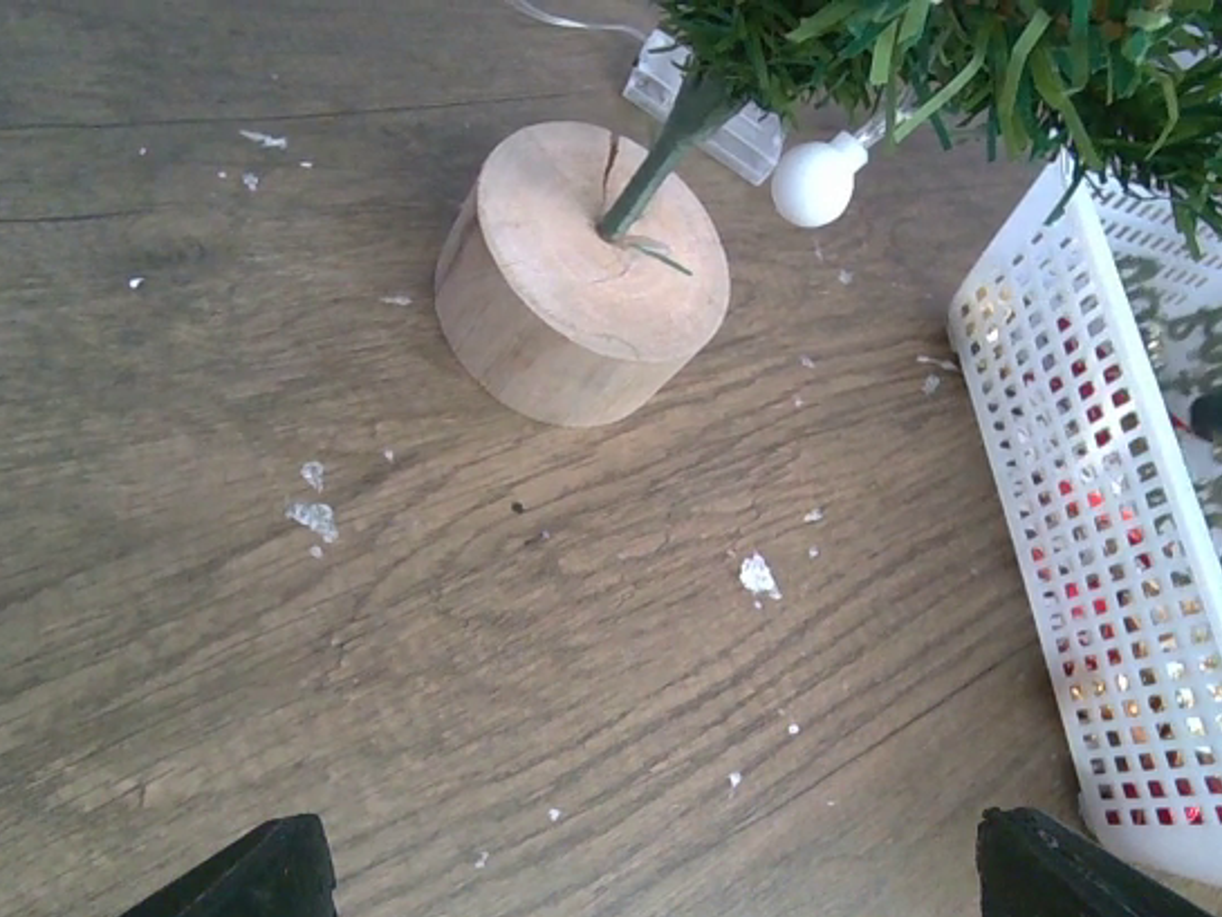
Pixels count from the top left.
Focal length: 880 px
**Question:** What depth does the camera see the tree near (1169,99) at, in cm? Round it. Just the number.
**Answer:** 17

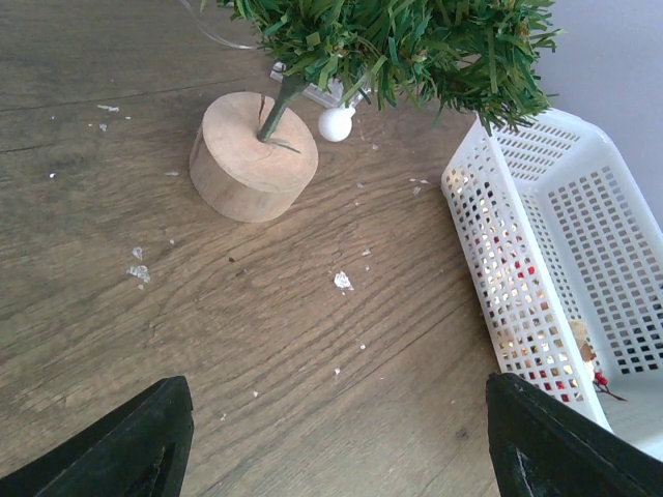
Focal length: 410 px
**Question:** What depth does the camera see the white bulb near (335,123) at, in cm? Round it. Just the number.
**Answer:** 18

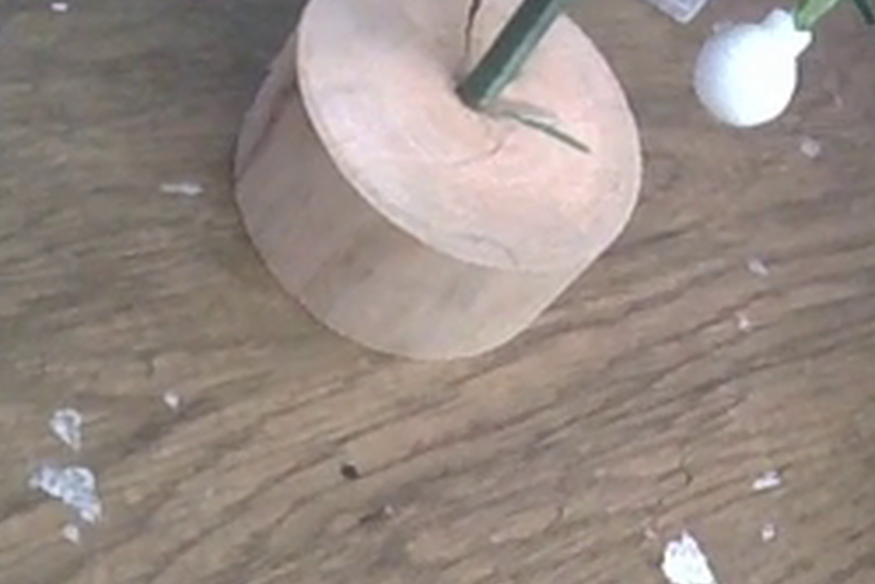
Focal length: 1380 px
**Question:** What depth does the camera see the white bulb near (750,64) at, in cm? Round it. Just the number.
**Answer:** 21

